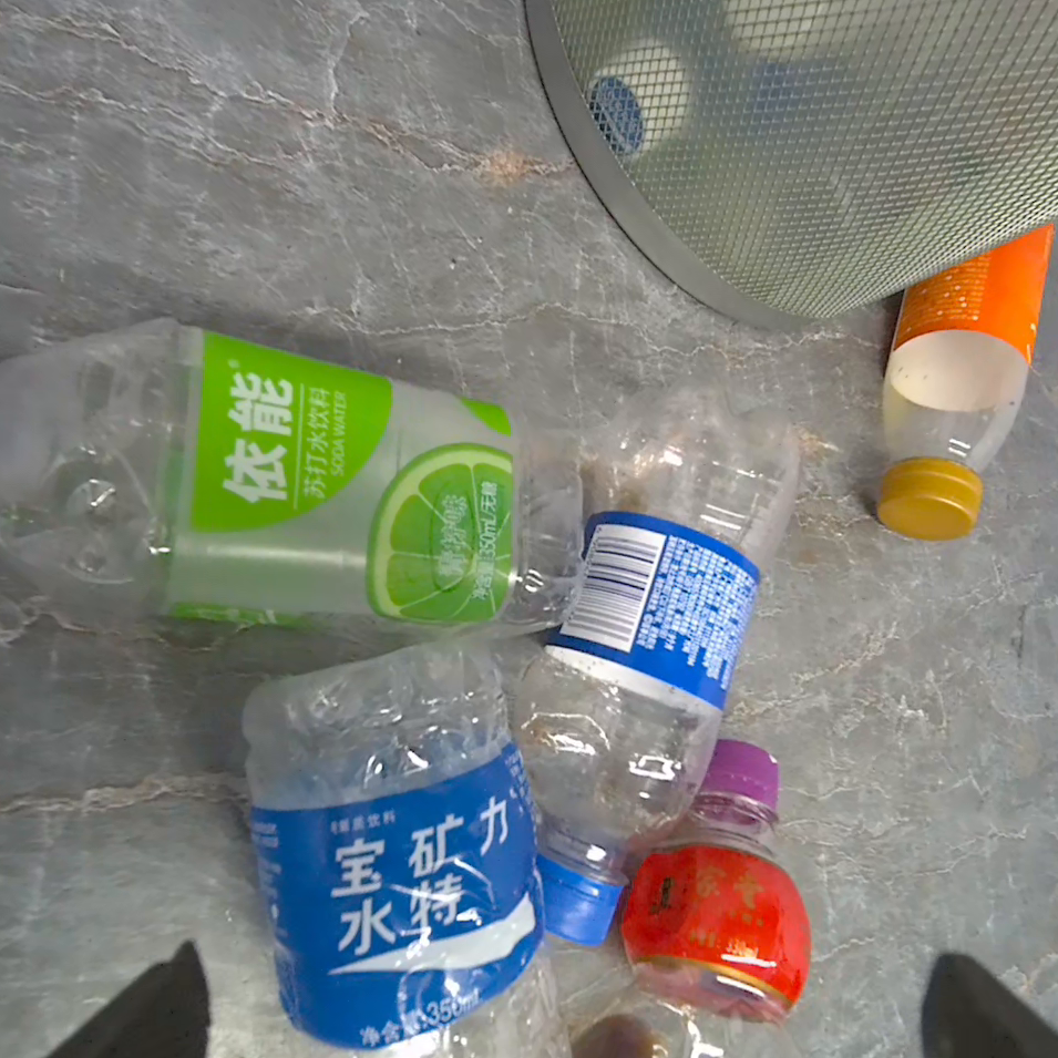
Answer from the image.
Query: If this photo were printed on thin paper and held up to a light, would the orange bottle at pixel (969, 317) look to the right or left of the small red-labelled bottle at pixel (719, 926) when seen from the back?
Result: left
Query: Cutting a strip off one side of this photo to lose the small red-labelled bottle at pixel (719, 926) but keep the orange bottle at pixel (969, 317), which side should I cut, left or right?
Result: left
